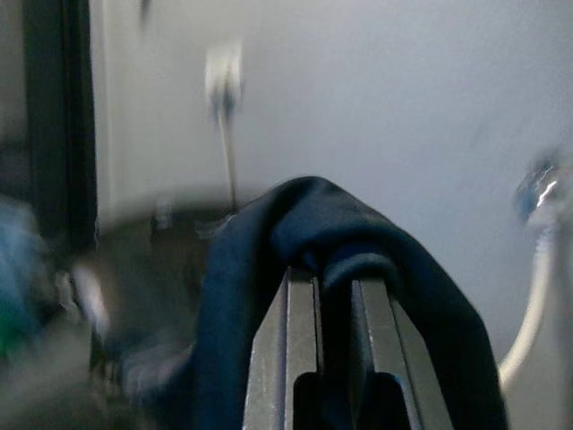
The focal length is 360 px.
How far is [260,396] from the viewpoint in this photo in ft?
0.206

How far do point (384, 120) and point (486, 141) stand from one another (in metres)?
0.123

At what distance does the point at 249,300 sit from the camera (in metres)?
0.099

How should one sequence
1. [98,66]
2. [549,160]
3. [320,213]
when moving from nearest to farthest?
[320,213]
[549,160]
[98,66]

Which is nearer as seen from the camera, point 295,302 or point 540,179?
point 295,302

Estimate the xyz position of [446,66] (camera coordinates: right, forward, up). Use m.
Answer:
(0.188, 0.429, 0.175)

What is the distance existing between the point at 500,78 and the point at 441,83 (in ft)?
0.200

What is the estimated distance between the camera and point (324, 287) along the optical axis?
8.6 cm

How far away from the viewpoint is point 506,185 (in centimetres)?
39.2

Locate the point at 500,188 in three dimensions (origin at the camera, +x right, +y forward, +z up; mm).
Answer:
(232, 394, 28)

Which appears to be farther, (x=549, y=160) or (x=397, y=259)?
(x=549, y=160)

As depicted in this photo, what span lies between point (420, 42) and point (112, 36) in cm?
69.1

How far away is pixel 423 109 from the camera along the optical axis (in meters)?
0.443

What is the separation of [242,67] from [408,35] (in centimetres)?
27.2

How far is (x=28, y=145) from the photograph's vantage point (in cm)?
77.5

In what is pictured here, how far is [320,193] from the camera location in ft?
0.374

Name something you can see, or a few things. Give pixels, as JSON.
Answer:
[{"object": "white hose", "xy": [529, 305]}]

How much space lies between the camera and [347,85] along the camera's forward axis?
499 millimetres
